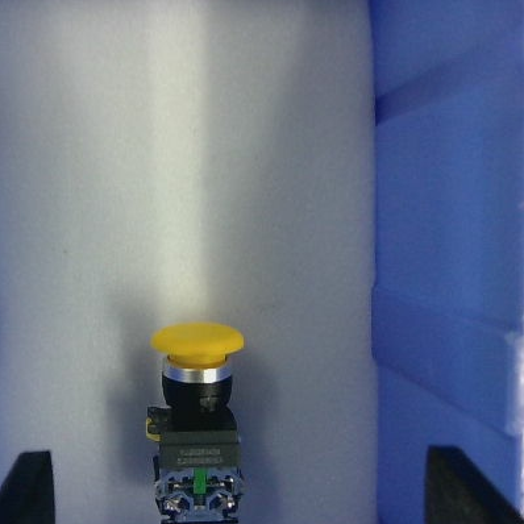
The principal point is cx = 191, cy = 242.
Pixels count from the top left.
Please report the offset of the white foam from the fingertips as a signed x, y, z triple in cm along the camera axes x forward, y left, z up.

(11.7, 1.7, 11.1)

